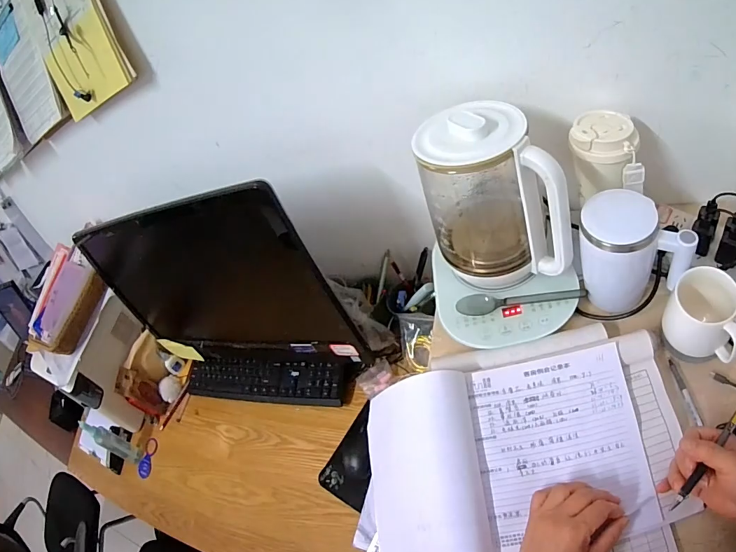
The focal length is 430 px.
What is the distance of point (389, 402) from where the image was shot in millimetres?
493

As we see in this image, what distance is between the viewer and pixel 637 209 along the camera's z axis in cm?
38.5

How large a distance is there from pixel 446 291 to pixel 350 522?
41.9 centimetres

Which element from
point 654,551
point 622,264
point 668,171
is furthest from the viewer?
point 668,171

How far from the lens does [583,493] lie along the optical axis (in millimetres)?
325

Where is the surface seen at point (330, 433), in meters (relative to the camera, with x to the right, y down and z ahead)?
(-0.079, 0.280, 0.746)

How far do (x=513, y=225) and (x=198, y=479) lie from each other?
0.79m

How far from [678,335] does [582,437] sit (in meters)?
0.15

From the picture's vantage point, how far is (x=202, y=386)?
924mm

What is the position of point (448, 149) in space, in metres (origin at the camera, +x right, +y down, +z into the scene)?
(0.078, -0.128, 0.419)

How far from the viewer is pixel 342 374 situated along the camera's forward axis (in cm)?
78.6

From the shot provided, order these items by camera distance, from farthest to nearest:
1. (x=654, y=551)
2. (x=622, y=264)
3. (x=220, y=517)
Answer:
(x=220, y=517)
(x=622, y=264)
(x=654, y=551)

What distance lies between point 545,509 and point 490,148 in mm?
356

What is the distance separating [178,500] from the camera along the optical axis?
75.6 centimetres

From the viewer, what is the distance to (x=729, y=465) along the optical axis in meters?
0.24

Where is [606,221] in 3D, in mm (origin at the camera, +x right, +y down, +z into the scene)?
(248, -57, 399)

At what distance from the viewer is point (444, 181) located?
0.44 meters

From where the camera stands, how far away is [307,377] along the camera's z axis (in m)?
0.81

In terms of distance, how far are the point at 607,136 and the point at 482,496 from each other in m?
0.42

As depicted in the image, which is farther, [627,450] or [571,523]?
[627,450]

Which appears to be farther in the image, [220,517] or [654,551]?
[220,517]

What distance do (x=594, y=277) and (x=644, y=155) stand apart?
19.2 centimetres
